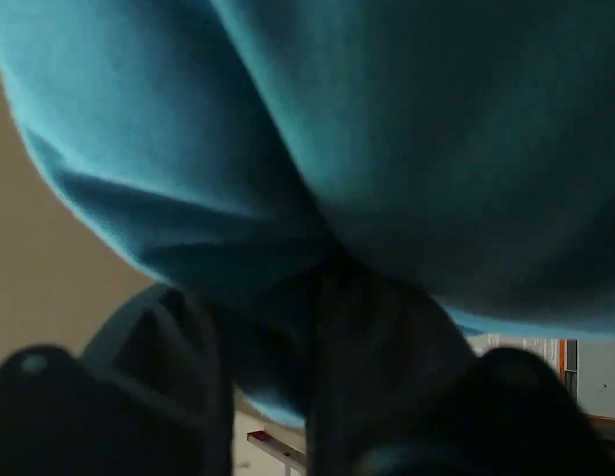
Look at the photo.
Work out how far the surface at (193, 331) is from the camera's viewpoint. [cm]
9.4 centimetres
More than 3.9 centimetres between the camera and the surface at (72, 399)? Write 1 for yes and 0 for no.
1
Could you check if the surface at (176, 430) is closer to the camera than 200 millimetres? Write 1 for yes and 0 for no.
1
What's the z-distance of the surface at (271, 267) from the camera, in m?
0.098 metres
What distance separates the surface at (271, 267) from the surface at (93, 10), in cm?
5.2 centimetres
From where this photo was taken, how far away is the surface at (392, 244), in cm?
9.5 centimetres
